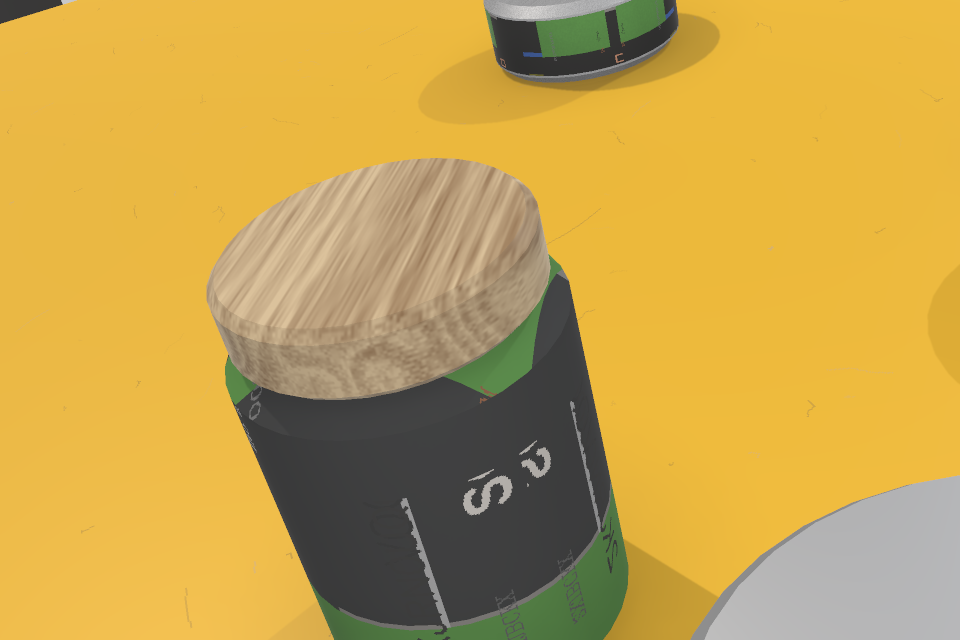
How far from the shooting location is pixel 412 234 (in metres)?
0.206

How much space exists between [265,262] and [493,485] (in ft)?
0.190

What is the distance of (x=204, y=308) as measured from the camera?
1.332ft

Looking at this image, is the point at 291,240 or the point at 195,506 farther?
the point at 195,506

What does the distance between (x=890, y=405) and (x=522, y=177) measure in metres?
0.188

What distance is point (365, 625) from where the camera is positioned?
0.225 metres

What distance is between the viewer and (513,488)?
0.674 ft

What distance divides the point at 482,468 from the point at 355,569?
3.4cm

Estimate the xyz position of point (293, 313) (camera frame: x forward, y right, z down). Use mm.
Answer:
(192, -31, -1)

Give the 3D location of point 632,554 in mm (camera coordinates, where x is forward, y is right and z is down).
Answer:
(265, 35, 54)

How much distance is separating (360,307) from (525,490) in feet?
0.153

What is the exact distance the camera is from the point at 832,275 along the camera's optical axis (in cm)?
33.9

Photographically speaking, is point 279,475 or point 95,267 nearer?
point 279,475

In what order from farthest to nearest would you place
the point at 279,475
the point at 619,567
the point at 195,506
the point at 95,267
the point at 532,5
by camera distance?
the point at 532,5 → the point at 95,267 → the point at 195,506 → the point at 619,567 → the point at 279,475

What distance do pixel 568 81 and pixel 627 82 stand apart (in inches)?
1.10

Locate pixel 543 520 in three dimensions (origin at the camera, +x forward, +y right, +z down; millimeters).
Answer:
(213, 12, 37)

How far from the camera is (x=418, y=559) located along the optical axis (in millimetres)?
208

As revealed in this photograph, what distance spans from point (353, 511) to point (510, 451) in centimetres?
3.0

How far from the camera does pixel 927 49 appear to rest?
450mm

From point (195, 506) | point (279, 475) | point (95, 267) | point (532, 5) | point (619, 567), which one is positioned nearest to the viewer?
point (279, 475)

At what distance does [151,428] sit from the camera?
1.152 feet

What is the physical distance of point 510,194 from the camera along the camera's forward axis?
8.29 inches

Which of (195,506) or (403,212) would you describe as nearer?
(403,212)
